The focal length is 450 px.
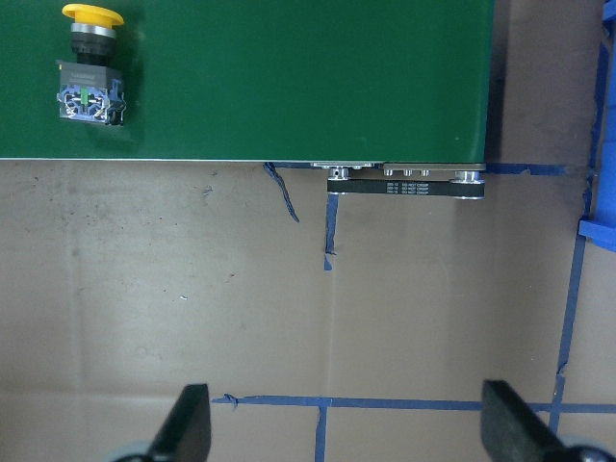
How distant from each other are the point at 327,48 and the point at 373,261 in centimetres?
19.8

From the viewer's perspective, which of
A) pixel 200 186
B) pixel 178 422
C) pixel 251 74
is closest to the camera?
pixel 178 422

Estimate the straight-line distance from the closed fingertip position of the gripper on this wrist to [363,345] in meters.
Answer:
0.294

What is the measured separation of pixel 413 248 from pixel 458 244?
4.3 centimetres

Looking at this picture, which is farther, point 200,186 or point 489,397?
point 200,186

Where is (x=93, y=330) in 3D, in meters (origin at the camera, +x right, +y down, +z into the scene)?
(-0.215, 0.099, 0.445)

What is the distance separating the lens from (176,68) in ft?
1.106

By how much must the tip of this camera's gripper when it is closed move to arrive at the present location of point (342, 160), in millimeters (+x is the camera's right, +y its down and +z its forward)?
(13, -112, 185)

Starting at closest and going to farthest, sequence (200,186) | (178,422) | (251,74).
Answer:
(178,422) < (251,74) < (200,186)

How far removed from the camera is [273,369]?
0.451 metres

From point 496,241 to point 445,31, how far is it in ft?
0.658

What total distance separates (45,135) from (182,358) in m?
0.240

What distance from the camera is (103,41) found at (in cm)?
32.5

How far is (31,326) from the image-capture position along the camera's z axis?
17.49 inches

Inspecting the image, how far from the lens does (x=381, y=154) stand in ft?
1.128

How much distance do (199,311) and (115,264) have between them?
9.3 cm

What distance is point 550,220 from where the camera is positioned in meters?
0.424

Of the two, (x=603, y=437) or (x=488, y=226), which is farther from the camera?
(x=603, y=437)

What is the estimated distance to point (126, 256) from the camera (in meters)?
0.432

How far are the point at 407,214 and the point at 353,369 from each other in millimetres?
164

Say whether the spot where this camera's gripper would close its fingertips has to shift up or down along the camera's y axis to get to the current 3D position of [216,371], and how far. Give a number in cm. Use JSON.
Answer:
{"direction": "down", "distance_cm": 8.4}

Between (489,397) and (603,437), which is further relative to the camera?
(603,437)

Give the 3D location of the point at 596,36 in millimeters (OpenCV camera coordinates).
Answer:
(254, -173, 395)

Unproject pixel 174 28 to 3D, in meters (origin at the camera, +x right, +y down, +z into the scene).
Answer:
(-0.101, -0.151, 0.333)

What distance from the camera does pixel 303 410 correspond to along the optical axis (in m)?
0.458

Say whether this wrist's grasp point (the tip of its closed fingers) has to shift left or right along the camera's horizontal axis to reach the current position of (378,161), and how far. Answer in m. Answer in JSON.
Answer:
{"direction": "right", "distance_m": 0.041}

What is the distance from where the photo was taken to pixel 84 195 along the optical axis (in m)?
0.422
